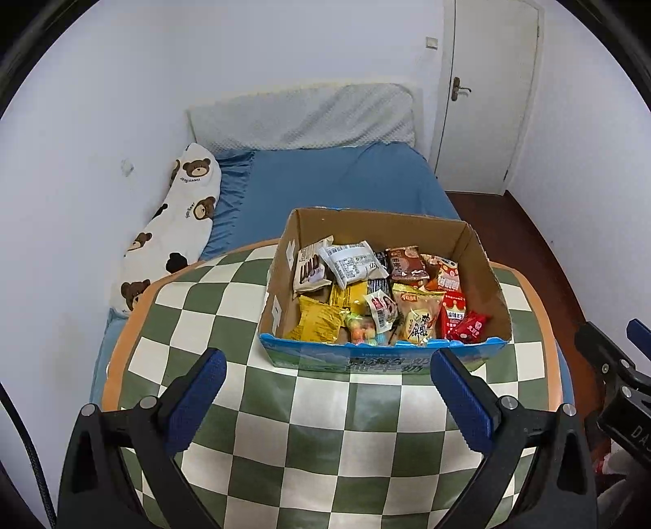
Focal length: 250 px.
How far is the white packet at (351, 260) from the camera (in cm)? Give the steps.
True span: about 6.2 cm
Opposite edges: (347, 244), (358, 281)
Apparent span = sqrt((358 - 347)^2 + (281 - 244)^2) = 39 px
Depth = focal length * true span / apparent span = 250 * 6.2 / 39 = 39.7 cm
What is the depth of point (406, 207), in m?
1.062
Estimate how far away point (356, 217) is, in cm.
42.3
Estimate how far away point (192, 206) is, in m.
1.058
